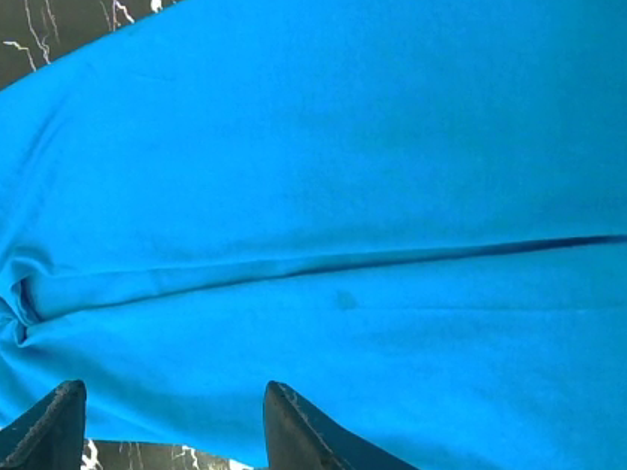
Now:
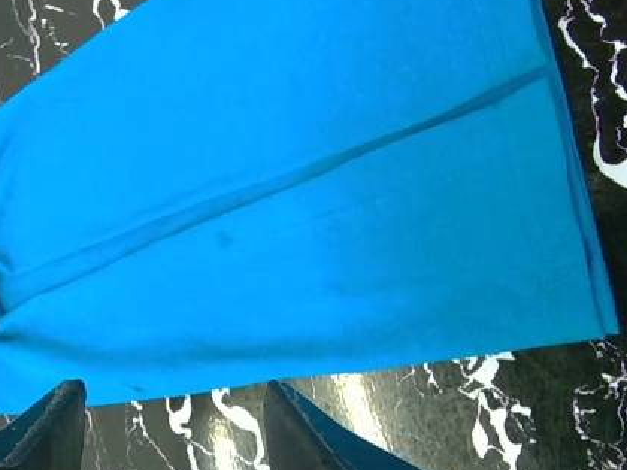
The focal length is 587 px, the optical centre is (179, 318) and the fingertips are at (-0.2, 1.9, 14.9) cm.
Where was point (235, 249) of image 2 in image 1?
[356, 316]
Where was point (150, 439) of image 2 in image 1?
out of view
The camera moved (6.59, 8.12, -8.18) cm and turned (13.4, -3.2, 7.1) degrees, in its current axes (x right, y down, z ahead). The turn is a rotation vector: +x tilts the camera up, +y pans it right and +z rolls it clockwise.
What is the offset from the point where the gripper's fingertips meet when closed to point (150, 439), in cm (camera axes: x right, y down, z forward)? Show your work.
Same point in image 1: out of view, so can't triangulate
Estimated depth: about 39.1 cm
Right of the camera = (x - centre x) * depth / focal length = (150 - 179) * 39.1 / 587 = -1.9 cm
Down from the camera = (y - centre y) * depth / focal length = (439 - 318) * 39.1 / 587 = 8.1 cm
Offset = (right, down, depth) - fingertips = (-1.9, 8.1, 39.1) - (-0.2, 1.9, 14.9) = (-1.7, 6.2, 24.2) cm
Is that point where the fingertips would close? no
